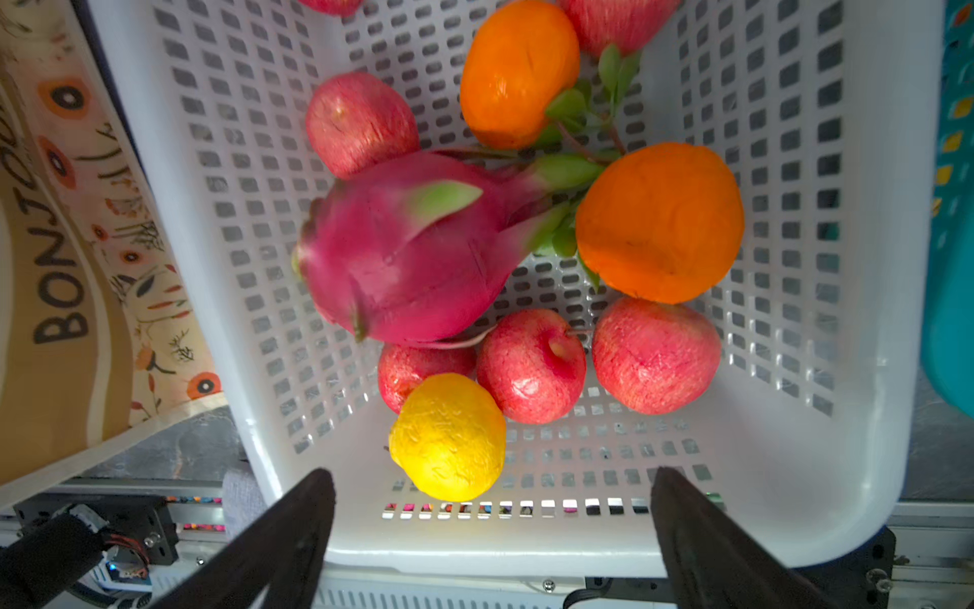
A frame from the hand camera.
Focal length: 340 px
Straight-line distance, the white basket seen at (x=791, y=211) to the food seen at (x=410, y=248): 148mm.
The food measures 102mm across.
